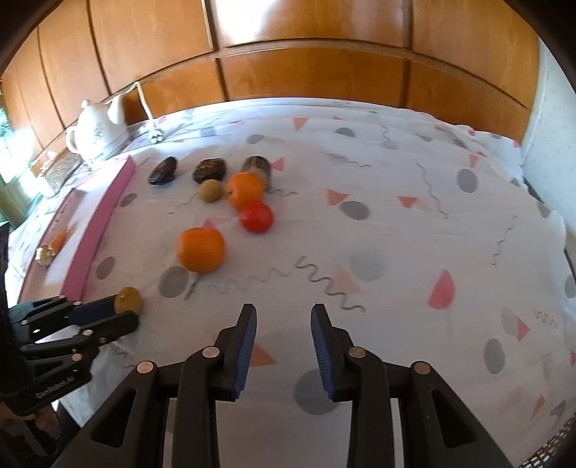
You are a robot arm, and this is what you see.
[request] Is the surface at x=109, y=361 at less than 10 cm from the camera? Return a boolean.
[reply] False
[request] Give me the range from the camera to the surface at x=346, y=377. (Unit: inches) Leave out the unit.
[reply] 2.7
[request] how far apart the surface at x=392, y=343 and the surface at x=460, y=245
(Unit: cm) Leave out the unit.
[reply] 13.1
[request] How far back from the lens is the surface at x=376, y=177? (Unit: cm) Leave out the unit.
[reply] 24.3
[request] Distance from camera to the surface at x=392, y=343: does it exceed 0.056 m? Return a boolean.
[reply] True
